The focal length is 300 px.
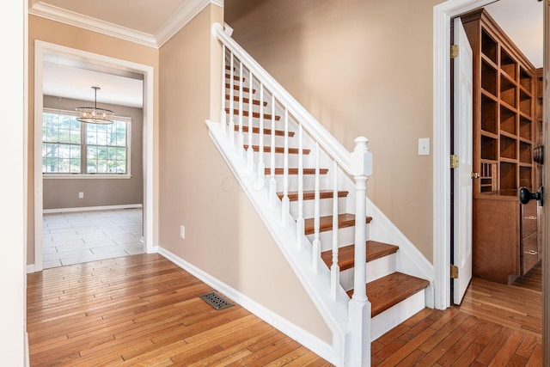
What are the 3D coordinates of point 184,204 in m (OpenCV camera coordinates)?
(-0.86, 0.20, 2.88)

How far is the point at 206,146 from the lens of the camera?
2.53 meters

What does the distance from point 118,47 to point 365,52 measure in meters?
2.50

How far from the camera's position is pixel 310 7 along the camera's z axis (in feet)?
9.57

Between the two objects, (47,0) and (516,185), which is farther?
(516,185)

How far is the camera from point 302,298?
65.1 inches

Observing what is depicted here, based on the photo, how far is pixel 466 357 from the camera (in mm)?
1525

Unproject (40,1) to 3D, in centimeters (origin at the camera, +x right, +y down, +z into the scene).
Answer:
(-204, -159, 266)

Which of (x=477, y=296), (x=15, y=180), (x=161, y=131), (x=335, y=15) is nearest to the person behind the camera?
(x=15, y=180)

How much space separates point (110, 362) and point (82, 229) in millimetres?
4044

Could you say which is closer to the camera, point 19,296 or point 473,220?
point 19,296

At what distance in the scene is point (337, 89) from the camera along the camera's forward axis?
105 inches

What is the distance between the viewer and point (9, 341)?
682 millimetres

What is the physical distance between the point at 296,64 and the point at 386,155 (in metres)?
1.39

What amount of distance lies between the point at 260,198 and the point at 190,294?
38.5 inches

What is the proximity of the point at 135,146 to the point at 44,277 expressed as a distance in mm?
5570

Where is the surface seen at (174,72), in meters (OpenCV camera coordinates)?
(-1.02, -1.12, 3.09)

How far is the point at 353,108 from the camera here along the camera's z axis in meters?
2.54

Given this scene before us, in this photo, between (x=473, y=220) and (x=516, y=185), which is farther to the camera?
(x=516, y=185)

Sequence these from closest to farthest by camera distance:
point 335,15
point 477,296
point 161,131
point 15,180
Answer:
1. point 15,180
2. point 477,296
3. point 335,15
4. point 161,131

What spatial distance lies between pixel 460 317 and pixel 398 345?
593mm

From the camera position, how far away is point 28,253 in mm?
2744

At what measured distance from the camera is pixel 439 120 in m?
2.01
